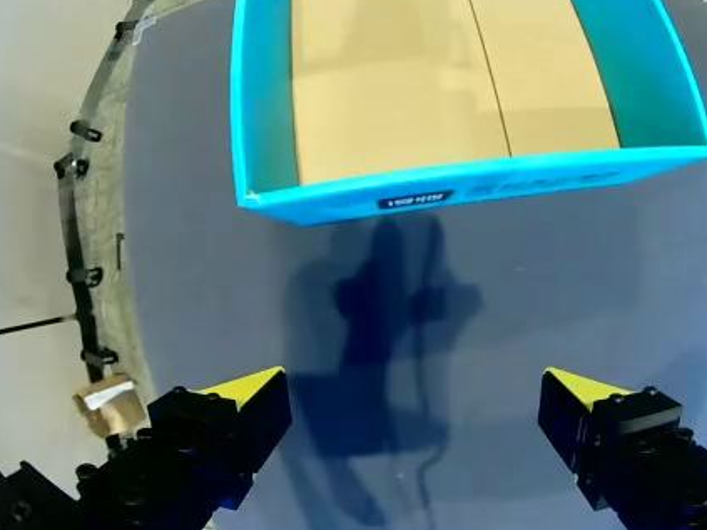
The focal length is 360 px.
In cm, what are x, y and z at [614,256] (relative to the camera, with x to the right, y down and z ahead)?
(28.1, -0.5, 30.9)

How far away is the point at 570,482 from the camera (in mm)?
323

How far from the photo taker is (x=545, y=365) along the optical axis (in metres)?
0.323

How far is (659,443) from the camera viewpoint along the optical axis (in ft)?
0.168

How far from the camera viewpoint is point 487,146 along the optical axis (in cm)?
31.8

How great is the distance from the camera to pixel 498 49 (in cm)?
31.0

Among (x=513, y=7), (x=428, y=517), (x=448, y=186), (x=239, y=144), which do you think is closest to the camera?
(x=239, y=144)

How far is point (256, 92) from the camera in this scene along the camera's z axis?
0.229 metres

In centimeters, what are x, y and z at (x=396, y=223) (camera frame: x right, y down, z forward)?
(4.1, -4.0, 33.4)

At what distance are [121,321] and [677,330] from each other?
1.509 meters

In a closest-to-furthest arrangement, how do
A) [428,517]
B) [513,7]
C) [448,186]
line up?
[448,186], [513,7], [428,517]

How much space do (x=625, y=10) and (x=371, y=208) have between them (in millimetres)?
337

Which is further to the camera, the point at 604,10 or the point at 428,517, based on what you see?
the point at 428,517

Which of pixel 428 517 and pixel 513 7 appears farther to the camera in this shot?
pixel 428 517

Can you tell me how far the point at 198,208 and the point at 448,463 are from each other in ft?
1.273

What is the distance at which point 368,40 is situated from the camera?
32.5 centimetres

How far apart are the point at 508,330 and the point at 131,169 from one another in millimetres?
474

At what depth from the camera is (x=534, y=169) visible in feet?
0.626

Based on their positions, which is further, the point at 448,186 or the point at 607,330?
the point at 607,330

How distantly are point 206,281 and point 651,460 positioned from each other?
0.382 m

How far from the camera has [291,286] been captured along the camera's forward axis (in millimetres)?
348

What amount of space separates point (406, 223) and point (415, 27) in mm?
219

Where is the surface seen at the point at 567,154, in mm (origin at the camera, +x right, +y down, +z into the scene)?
(132, -69, 183)
